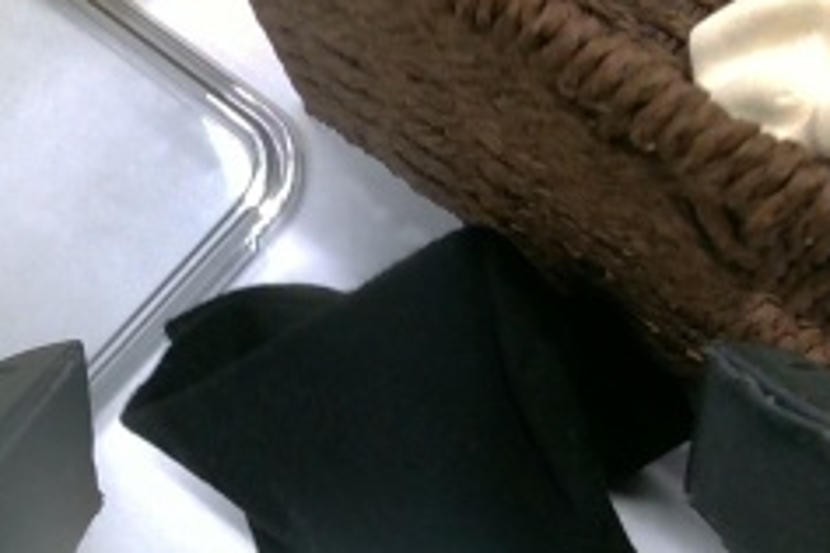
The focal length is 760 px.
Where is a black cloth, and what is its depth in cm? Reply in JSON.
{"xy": [513, 376], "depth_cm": 17.0}
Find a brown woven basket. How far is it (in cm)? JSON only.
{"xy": [478, 33], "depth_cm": 12.1}
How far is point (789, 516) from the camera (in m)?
0.078
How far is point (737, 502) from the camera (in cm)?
8.6
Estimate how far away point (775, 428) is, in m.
0.079
